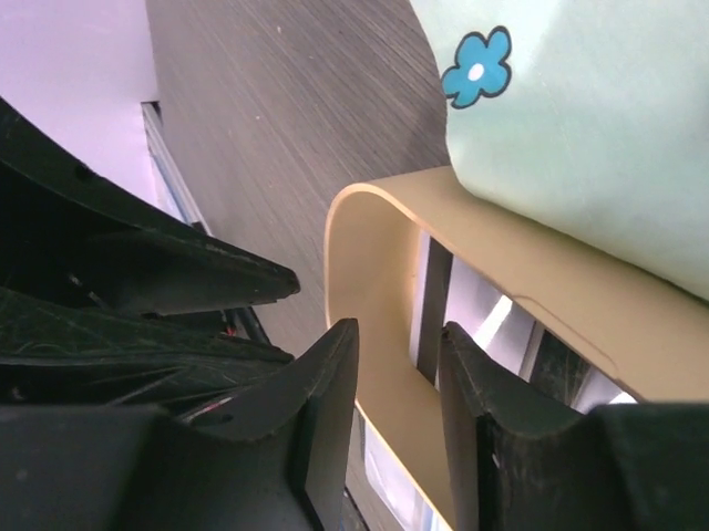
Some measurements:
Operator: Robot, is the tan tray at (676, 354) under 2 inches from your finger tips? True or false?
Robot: False
